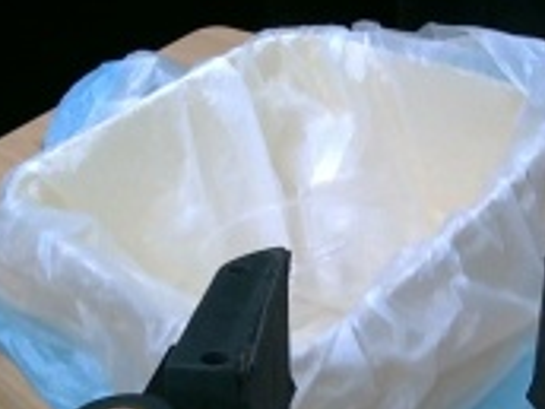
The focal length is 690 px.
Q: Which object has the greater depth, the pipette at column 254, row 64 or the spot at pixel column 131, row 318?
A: Not in view.
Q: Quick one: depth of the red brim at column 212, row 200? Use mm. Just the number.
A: No red brim in this image.
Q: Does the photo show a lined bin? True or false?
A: True.
